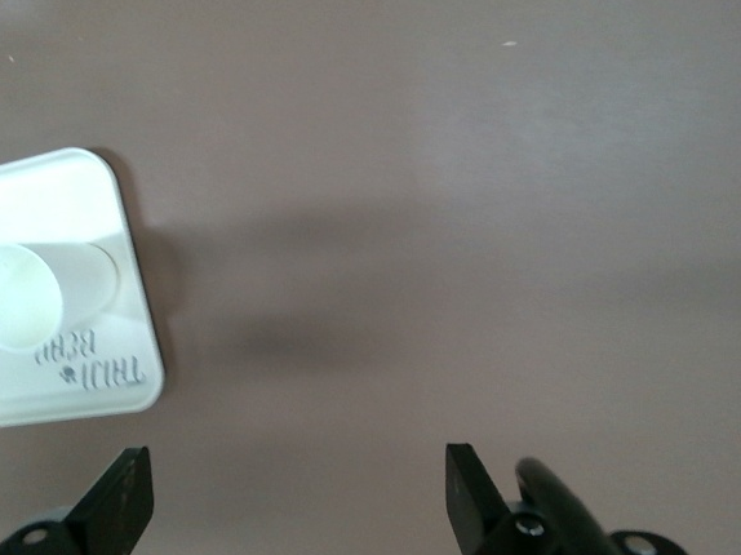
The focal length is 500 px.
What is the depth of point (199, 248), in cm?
39.8
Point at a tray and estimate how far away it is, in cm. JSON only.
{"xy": [84, 205], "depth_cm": 40.5}
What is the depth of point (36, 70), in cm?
39.7
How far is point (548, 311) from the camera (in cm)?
35.6
